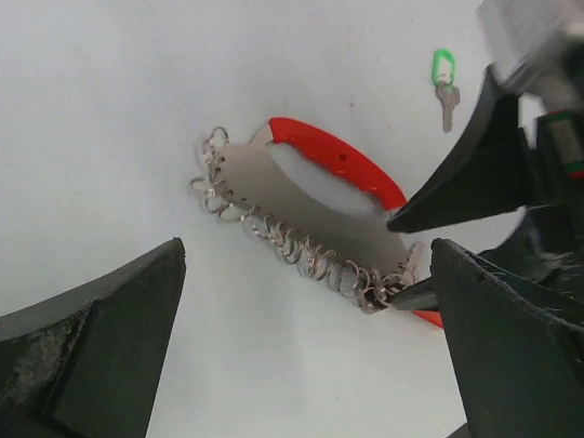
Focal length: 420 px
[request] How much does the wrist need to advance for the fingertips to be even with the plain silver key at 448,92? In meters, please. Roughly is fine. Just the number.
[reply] 0.24
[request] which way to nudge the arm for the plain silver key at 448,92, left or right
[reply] right
